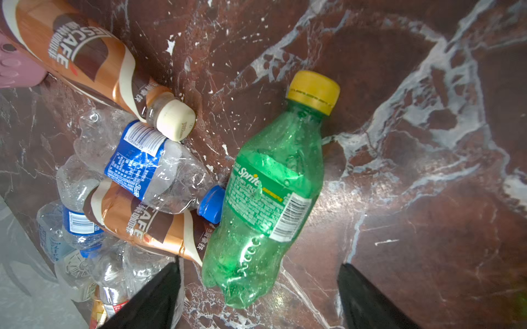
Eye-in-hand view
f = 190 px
Which direction, right or left, in the camera's frame, would you tell someone to slide the gripper so it sits level with the orange-brown bottle at 79,51 side to side? left
Assuming grippers parked at each side edge of the image and the closer one picks things up, will the right gripper pick up the orange-brown bottle at 79,51? no
